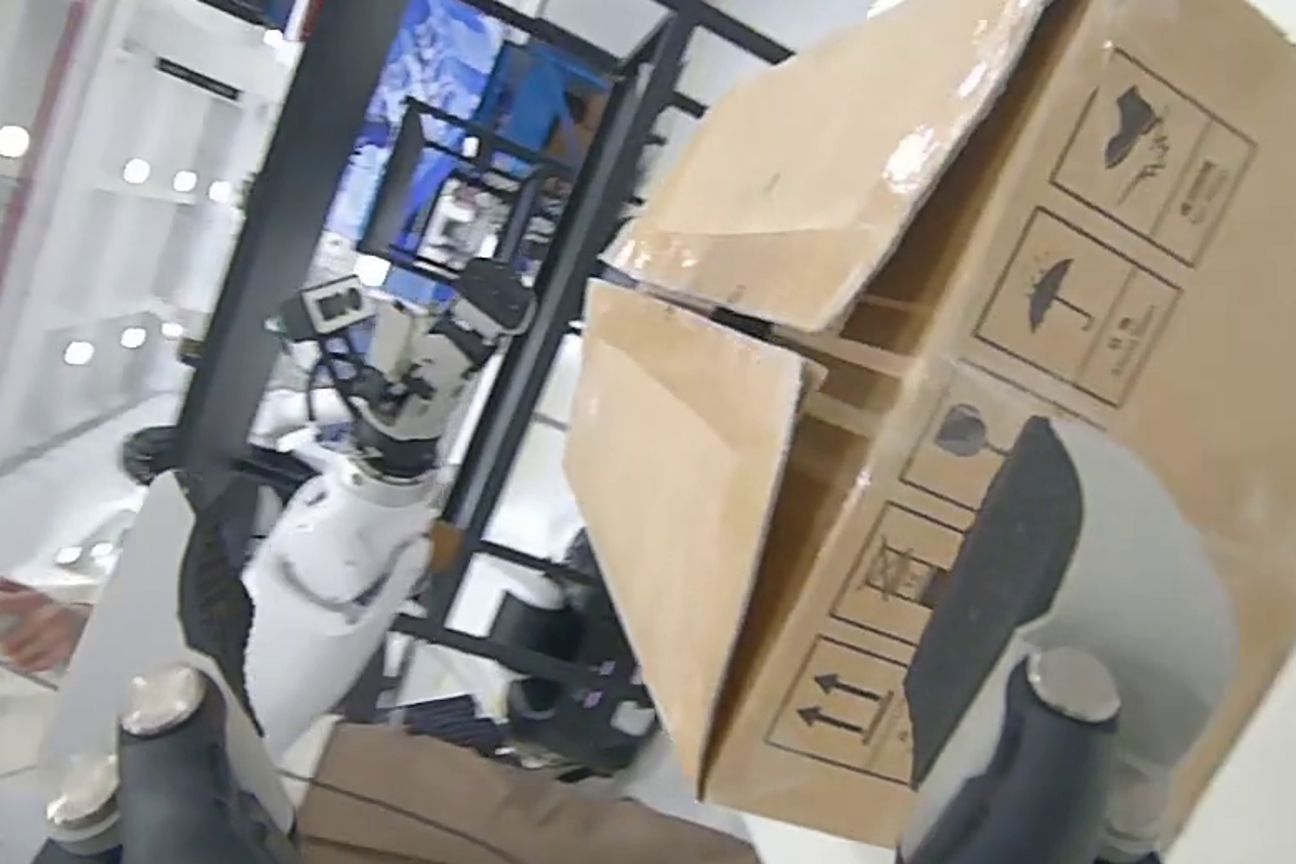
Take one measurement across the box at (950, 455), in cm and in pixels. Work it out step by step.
Physical size ≈ 24.1 cm
Edge pixels: (717, 800), (1252, 10)
Apparent size = √((1252 - 717)² + (800 - 10)²) = 954 px
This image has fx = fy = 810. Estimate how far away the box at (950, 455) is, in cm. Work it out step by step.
Distance from the camera = focal length · physical size / apparent size = 810 · 24.1 / 954 = 20.5 cm
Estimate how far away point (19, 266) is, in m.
4.801
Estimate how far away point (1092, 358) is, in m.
0.201
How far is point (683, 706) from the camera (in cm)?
23.2
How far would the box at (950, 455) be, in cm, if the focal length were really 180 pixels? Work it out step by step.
Distance from the camera = focal length · physical size / apparent size = 180 · 24.1 / 954 = 4.5 cm
